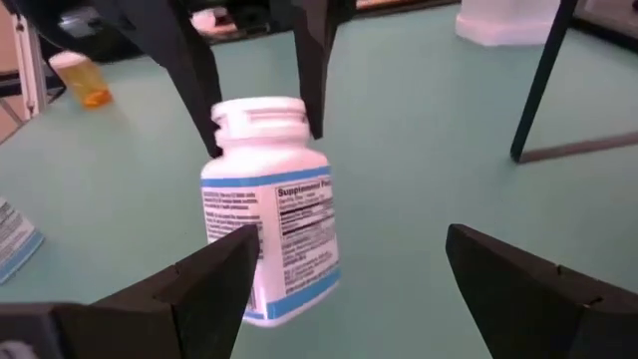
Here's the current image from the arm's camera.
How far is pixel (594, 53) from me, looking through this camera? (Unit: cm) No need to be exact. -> 35
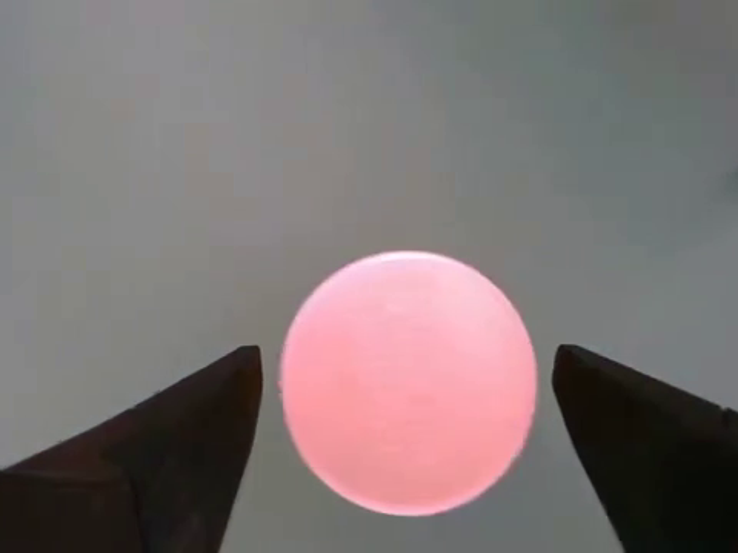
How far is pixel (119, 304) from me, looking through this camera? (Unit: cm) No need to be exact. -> 14
